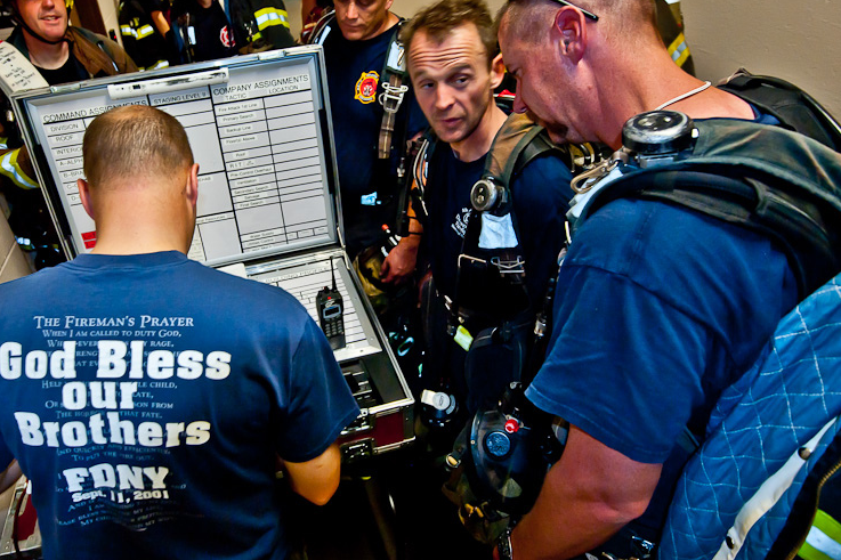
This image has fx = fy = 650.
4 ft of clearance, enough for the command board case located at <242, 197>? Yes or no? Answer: Yes.
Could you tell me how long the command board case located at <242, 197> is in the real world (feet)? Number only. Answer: 2.7
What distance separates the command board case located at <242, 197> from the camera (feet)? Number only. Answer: 4.0
